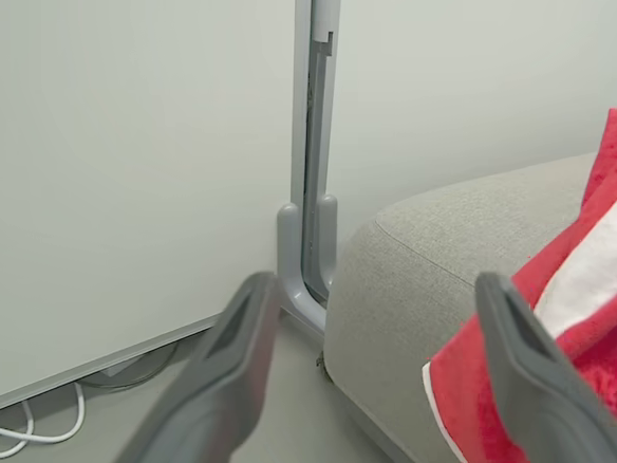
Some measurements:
From the camera's point of view, is point column 417, row 451 more than 20 centimetres away? (Y/N)
Y
Who's farther from the camera here, point column 385, row 43 or point column 106, row 38?
point column 385, row 43
Distance of point column 170, row 321 from camera < 140 centimetres? (Y/N)
Y
What's the as-the-crow-flies distance from point column 236, row 150 to point column 206, row 48?
14.3 centimetres
Would you say point column 206, row 48 lies more than 90 centimetres from where the camera is? (Y/N)
N
Can you tell how far point column 236, row 150 is from the camera?
75.9 centimetres
